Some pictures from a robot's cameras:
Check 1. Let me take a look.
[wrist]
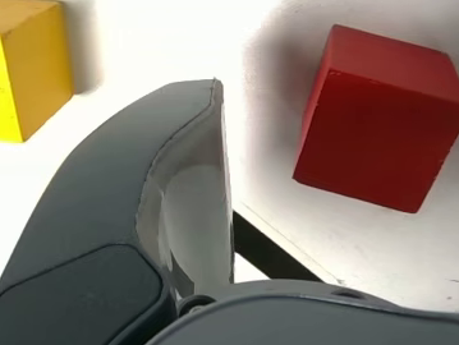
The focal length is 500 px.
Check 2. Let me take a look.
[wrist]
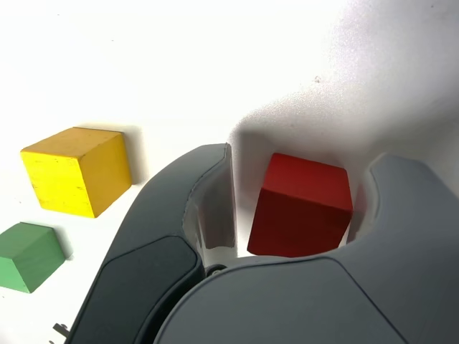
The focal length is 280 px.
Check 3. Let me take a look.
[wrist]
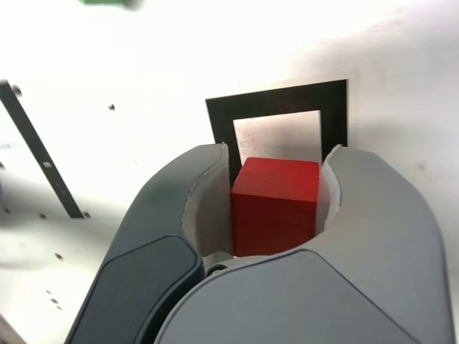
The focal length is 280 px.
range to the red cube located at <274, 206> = 12 cm
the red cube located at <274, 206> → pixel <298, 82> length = 10 cm
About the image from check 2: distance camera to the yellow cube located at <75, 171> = 15 cm
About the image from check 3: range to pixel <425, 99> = 17 cm
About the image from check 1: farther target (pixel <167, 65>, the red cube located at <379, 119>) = pixel <167, 65>
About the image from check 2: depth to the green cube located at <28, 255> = 23 cm
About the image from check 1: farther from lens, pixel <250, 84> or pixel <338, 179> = pixel <250, 84>
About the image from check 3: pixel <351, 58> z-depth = 17 cm
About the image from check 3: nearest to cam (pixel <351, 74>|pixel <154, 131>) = pixel <351, 74>
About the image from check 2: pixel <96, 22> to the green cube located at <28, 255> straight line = 19 cm
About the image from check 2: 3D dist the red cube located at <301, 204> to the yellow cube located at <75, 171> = 12 cm
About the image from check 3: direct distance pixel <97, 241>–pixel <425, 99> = 34 cm
